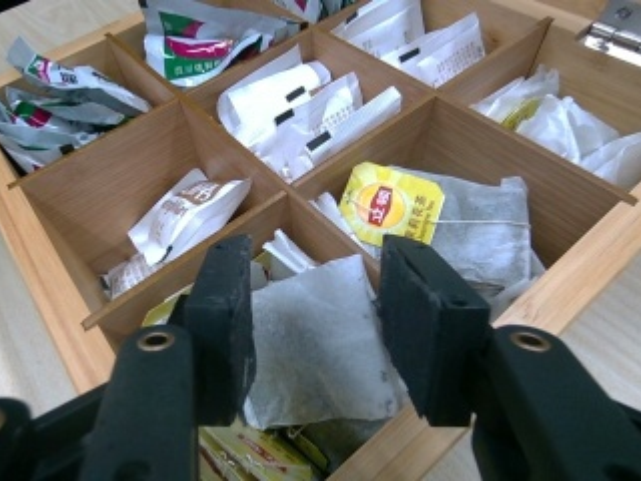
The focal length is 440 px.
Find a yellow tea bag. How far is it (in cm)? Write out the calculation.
Pixel: (391, 201)
Endpoints: (342, 194), (436, 223)
Apparent size = √((436 − 342)² + (223 − 194)²) = 98 px
Real size ≈ 3.2 cm
Depth = focal length × real size ÷ apparent size = 440 × 3.2 ÷ 98 = 14.4 cm
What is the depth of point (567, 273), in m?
0.112
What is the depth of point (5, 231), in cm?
14.2
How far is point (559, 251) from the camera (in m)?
0.147
